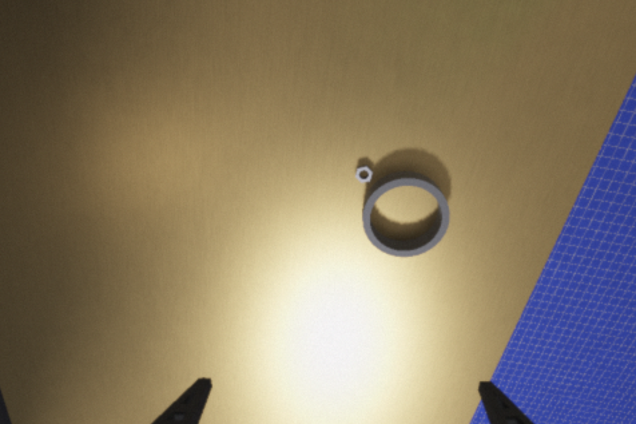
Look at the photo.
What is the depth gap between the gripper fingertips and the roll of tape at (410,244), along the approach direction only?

27.7 centimetres.

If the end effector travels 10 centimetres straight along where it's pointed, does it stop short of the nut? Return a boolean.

True

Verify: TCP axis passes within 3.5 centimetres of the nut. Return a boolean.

True

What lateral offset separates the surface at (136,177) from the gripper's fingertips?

23.3 centimetres to the left.

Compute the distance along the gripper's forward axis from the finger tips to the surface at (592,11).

27.7 centimetres.

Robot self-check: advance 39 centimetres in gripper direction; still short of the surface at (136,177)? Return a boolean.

False

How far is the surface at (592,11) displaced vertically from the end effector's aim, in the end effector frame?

14.7 centimetres up.

